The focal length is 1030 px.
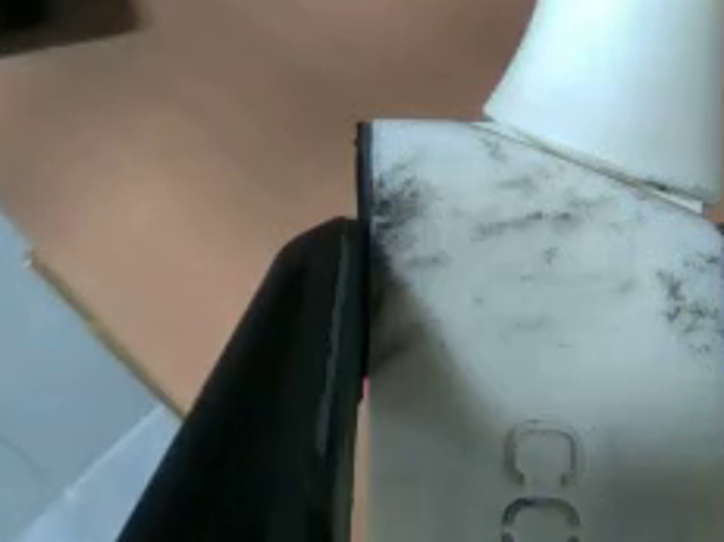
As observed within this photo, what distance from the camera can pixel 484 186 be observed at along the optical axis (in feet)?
0.429

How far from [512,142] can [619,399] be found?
0.036 m

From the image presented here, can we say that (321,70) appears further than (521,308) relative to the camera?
Yes

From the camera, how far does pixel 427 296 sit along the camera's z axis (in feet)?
0.430

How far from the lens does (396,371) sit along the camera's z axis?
0.428ft

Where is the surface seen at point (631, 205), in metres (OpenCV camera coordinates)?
(0.035, -0.008, 0.128)

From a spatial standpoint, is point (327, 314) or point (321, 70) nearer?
point (327, 314)

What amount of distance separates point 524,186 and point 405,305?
0.071 ft

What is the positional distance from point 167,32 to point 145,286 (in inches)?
8.49

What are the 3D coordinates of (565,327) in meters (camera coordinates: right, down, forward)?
(0.026, 0.007, 0.129)

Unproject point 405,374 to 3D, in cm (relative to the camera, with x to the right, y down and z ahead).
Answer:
(0.6, 1.3, 13.0)

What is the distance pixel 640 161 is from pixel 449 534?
5.3cm

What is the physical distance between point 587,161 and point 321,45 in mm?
539

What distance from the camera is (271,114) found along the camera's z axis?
0.625 meters

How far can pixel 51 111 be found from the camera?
686 mm

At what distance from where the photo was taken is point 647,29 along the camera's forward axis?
128mm

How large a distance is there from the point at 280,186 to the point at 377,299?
0.459 metres

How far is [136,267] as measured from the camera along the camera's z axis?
1.893 ft

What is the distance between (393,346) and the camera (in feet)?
0.430

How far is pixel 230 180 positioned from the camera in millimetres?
600
